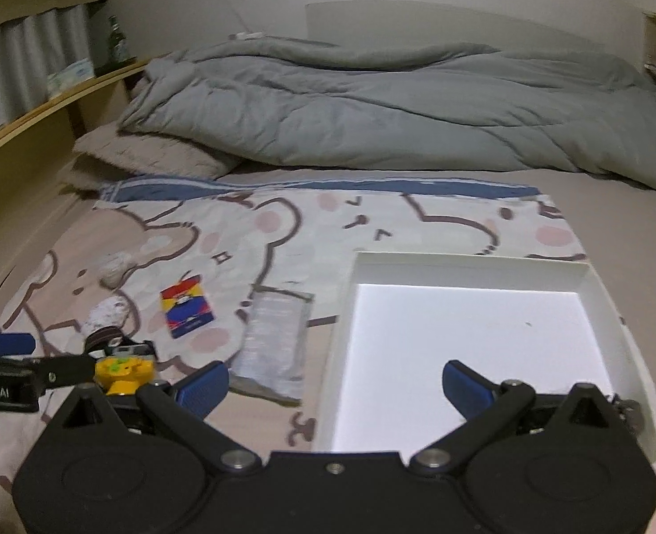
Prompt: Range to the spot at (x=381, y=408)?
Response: around 28.8 cm

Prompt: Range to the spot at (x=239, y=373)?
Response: around 30.3 cm

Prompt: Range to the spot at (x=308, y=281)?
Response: around 43.5 cm

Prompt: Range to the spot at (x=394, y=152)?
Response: around 66.5 cm

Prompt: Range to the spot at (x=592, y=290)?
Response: around 32.3 cm

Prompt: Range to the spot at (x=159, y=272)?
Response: around 48.4 cm

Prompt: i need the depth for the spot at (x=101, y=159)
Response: around 63.9 cm

